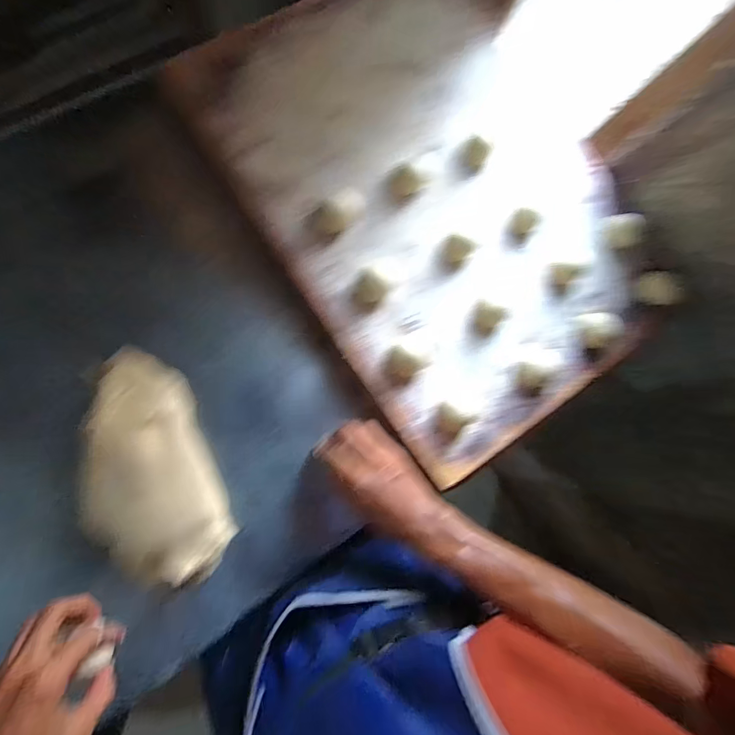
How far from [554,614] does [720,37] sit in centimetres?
63.2

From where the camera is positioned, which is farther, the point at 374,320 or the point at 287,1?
the point at 287,1

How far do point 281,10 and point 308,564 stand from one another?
711 mm

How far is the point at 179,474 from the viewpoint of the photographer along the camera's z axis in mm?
412

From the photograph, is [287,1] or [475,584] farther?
[287,1]

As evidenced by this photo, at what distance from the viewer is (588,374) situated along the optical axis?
0.512 metres

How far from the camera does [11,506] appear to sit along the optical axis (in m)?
0.399

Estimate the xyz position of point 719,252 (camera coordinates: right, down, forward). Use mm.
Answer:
(481, -160, 580)

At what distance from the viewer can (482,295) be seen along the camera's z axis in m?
0.499

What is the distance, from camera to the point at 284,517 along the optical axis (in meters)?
0.464

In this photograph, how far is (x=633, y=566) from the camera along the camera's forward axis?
961 mm

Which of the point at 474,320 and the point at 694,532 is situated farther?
the point at 694,532

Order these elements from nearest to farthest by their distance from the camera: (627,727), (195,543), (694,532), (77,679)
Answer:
(627,727) < (77,679) < (195,543) < (694,532)

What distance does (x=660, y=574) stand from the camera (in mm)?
901

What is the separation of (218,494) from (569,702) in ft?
1.144

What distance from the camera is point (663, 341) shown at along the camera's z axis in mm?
747

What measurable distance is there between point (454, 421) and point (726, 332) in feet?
1.524

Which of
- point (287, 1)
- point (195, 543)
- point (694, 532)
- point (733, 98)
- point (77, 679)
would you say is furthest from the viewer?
point (694, 532)

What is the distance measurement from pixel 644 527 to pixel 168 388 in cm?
100.0

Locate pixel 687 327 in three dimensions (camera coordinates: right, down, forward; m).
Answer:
(0.517, -0.067, 0.683)

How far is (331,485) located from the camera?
0.473 metres

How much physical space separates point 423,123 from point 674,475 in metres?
0.778

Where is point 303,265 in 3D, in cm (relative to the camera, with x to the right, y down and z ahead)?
(-7.8, -12.1, 45.9)
